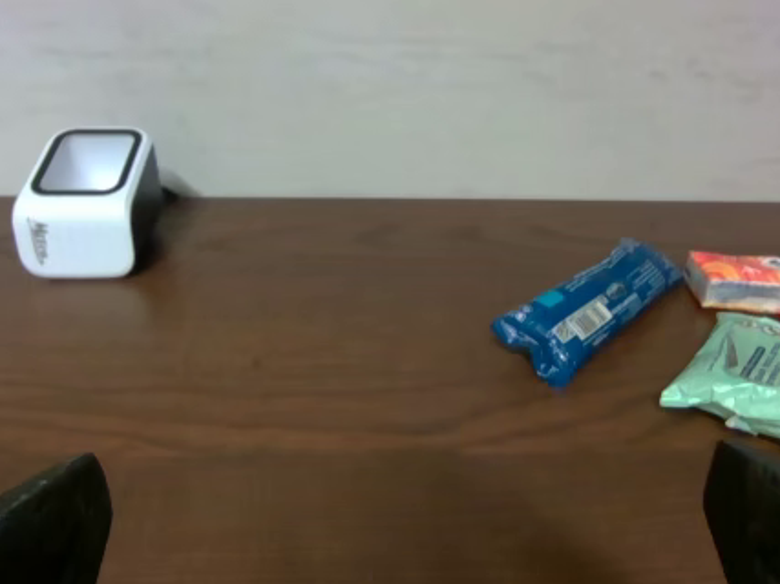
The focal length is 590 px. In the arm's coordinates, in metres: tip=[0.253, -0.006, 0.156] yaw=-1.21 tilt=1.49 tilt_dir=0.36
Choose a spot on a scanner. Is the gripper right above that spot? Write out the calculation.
Scanner: pixel (84, 201)
Where the gripper would land: below the image
Offset right in the image ≈ -0.228 m
Offset up in the image ≈ 0.336 m
Image right, in the arm's axes = (cos(yaw), sin(yaw)) = (cos(-1.21), sin(-1.21)) = (0.353, -0.936)
Image up, in the arm's axes = (-sin(yaw), cos(yaw)) = (0.936, 0.353)
Move = offset right × image right + offset up × image up = -0.228 × (0.353, -0.936) + 0.336 × (0.936, 0.353) = (0.234, 0.332) m
Target = tip + move = (0.253, -0.006) + (0.234, 0.332) = (0.487, 0.326) m
Length of the move = √(0.234² + 0.332²) = 0.406 m
Lined up (within 0.02 m)? 0.406 ≥ 0.02, so no
